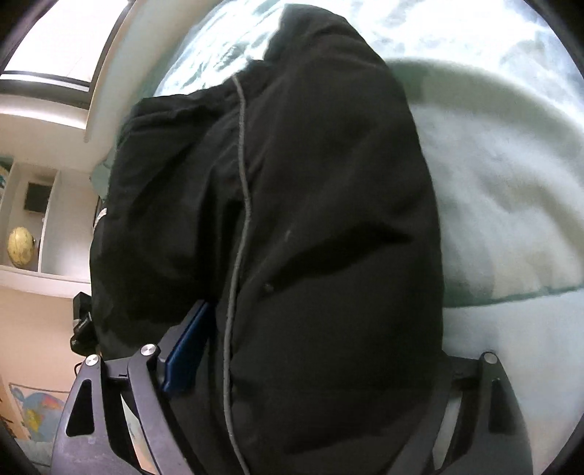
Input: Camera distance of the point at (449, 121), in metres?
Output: 0.076 metres
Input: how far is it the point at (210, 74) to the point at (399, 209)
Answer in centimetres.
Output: 36.2 centimetres
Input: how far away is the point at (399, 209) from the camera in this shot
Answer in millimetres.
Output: 65 millimetres
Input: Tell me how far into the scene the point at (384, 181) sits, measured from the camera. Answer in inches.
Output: 2.6 inches
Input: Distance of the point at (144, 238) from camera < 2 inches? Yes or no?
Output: no
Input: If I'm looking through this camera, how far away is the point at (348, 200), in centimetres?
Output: 6.7 centimetres
